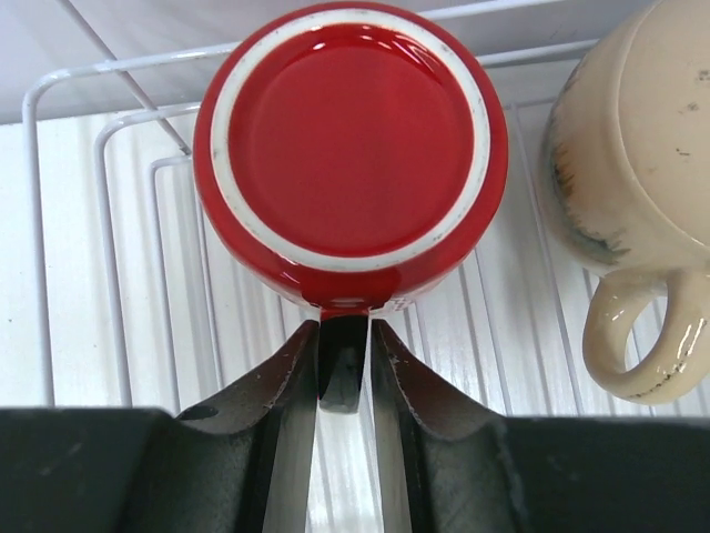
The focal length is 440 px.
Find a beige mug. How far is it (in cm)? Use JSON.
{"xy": [632, 167], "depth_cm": 11.9}
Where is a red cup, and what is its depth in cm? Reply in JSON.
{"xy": [350, 144], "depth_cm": 10.6}
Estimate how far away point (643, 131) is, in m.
0.117
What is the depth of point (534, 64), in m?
0.217
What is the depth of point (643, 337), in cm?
20.4
